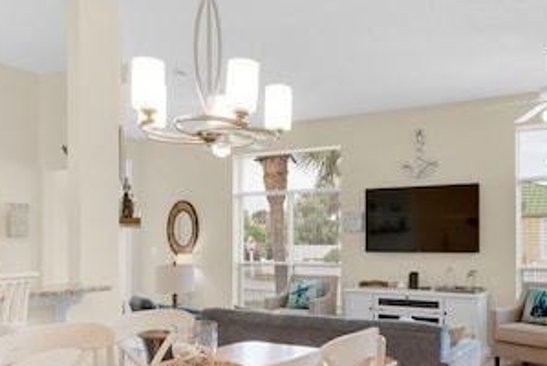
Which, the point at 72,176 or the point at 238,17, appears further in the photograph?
the point at 238,17

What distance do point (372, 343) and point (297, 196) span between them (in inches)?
230

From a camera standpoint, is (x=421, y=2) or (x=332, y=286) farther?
(x=332, y=286)

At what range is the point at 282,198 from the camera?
7.93 metres

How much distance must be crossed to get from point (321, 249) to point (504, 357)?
112 inches

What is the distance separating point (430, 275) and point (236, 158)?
324cm

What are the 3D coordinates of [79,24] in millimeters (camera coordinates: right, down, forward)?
(-1182, -960, 3672)

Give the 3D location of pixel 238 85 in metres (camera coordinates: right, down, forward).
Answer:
(-0.12, -0.36, 2.18)

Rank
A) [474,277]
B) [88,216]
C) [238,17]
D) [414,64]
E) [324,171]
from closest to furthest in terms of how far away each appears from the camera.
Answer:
[88,216] < [238,17] < [414,64] < [474,277] < [324,171]

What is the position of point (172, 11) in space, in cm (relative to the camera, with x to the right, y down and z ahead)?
(-69, -118, 414)

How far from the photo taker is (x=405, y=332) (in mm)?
3217

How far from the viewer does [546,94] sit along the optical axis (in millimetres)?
4633

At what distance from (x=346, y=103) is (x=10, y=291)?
15.3 feet

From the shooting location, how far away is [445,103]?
261 inches

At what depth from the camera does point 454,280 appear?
253 inches

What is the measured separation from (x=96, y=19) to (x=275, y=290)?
492cm

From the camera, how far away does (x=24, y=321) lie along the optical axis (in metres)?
2.86

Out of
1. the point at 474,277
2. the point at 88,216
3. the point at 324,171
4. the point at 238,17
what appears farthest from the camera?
the point at 324,171

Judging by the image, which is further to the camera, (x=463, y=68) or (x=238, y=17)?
(x=463, y=68)

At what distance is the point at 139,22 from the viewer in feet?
14.2

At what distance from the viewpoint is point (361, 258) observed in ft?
23.2

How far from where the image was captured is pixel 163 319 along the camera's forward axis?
2.62 m

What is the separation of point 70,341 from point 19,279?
739 millimetres
